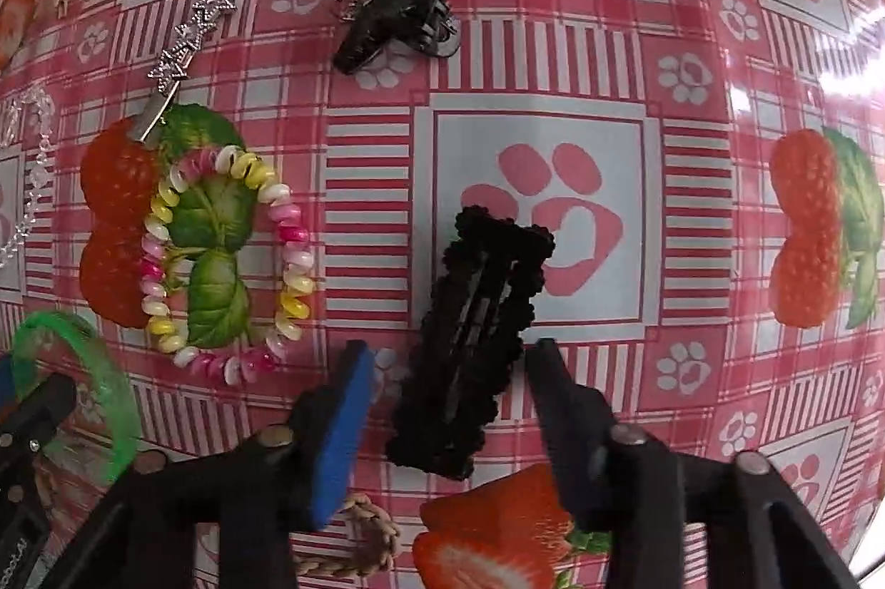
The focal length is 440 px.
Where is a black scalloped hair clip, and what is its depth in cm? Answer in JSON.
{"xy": [482, 299], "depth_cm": 11.7}
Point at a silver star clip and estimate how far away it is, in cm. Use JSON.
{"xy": [190, 49], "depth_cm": 11.6}
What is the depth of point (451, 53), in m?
0.122
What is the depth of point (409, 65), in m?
0.123
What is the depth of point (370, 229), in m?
0.125
